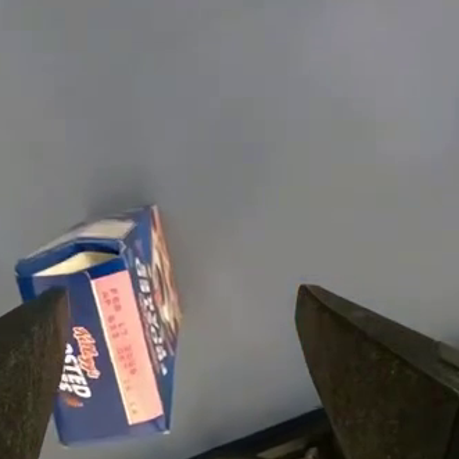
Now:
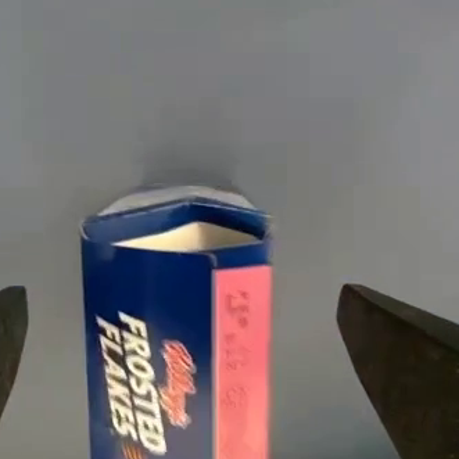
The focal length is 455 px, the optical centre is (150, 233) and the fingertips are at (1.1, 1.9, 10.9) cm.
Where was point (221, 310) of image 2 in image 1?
[101, 302]
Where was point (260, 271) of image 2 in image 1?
[121, 274]
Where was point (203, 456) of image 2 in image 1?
[114, 394]
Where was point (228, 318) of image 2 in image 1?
[106, 306]
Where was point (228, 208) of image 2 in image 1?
[96, 241]
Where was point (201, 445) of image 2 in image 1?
[111, 387]
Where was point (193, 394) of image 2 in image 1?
[97, 356]
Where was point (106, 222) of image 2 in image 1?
[28, 262]
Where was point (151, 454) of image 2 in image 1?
[83, 398]
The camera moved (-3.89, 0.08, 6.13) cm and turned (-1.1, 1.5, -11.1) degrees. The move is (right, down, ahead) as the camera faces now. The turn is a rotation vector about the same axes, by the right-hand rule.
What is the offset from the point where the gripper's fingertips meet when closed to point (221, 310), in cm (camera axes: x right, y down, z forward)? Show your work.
Same point in image 1: (101, 302)
Lens distortion: small
With the camera's turn undone = (101, 302) rotated by (1.1, -1.5, 11.1) degrees = (78, 281)
Parallax in x = 78 - 221 = -143 px
Pixels from centre = 78 - 150 = -72 px
Depth = (focal length * move right - pixels from centre * move ahead) / parallax = (455 * (-3.89) - (-72) * 6.13) / (-143) = (-1769.95 - (-441.36)) / (-143) = -1328.59 / (-143) = 9.3 cm
Right of the camera = (x - centre x) * depth / focal length = (221 - 150) * 9.3 / 455 = 1.5 cm
Down from the camera = (y - centre y) * depth / focal length = (310 - 233) * 9.3 / 455 = 1.6 cm
From the fingertips = (right, down, depth) - fingertips = (1.5, 1.6, 9.3) - (1.1, 1.9, 10.9) = (0.4, -0.3, -1.6) cm
Between the fingers? yes
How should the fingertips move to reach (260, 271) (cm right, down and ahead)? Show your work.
Same point in image 1: (121, 274)
Lens distortion: small
With the camera's turn undone = (121, 274) rotated by (1.1, -1.5, 11.1) degrees = (103, 258)
Parallax in x = 103 - 260 = -157 px
Pixels from centre = 103 - 150 = -47 px
Depth = (focal length * move right - pixels from centre * move ahead) / parallax = (455 * (-3.89) - (-47) * 6.13) / (-157) = (-1769.95 - (-288.11)) / (-157) = -1481.84 / (-157) = 9.4 cm
Right of the camera = (x - centre x) * depth / focal length = (260 - 150) * 9.4 / 455 = 2.3 cm
Down from the camera = (y - centre y) * depth / focal length = (271 - 233) * 9.4 / 455 = 0.8 cm
From the fingertips = (right, down, depth) - fingertips = (2.3, 0.8, 9.4) - (1.1, 1.9, 10.9) = (1.2, -1.1, -1.5) cm
Between the fingers? maybe
